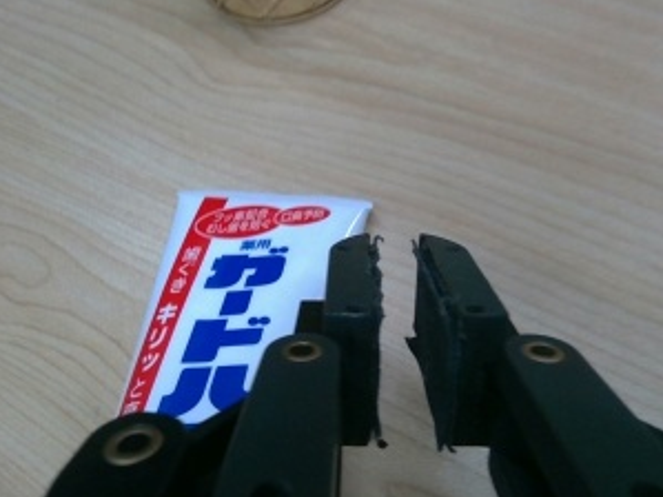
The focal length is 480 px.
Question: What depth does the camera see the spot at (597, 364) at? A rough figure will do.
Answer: about 0.13 metres

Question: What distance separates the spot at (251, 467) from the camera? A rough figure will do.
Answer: about 0.05 metres

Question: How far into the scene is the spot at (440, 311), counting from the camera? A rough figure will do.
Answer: about 0.08 metres

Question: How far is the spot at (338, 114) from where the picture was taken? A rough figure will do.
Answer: about 0.18 metres

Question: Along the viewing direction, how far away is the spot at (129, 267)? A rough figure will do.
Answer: about 0.16 metres

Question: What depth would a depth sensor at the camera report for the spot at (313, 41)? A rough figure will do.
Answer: about 0.20 metres

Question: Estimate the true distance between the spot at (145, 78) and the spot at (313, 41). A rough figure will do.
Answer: about 0.07 metres

